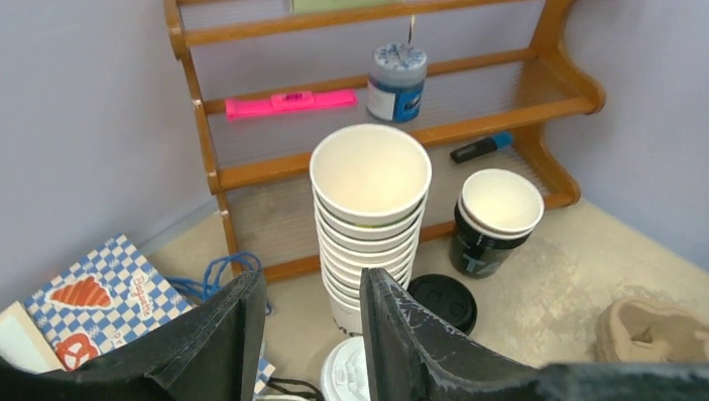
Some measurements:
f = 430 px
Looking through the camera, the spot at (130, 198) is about 53.4 centimetres away.
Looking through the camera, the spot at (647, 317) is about 47.1 centimetres away.
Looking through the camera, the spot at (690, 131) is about 55.3 centimetres away.
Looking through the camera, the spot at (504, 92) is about 58.0 centimetres away.
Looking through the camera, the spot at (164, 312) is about 46.4 centimetres away.
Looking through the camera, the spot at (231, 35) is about 37.1 centimetres away.
